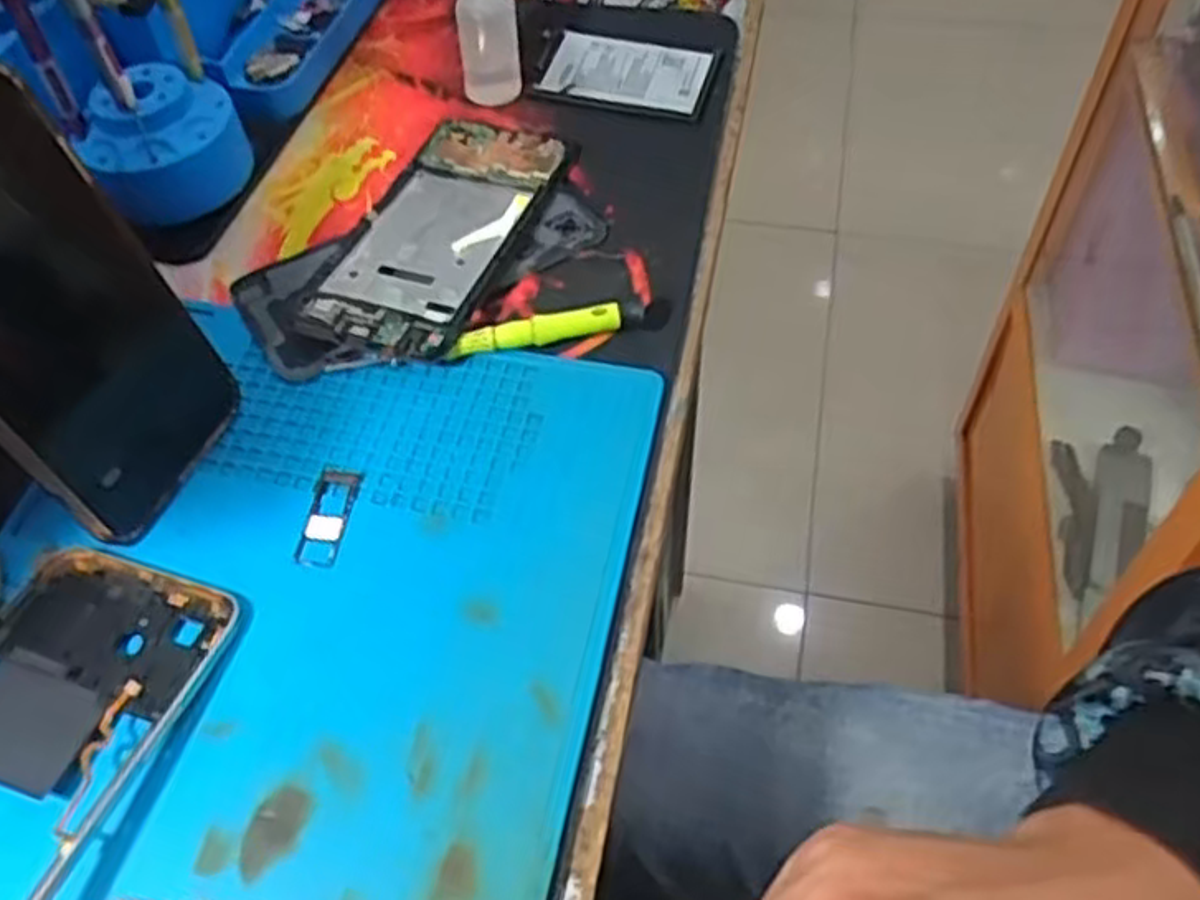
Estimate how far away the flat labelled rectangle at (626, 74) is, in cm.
56.3
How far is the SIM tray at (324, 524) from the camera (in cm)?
38.4
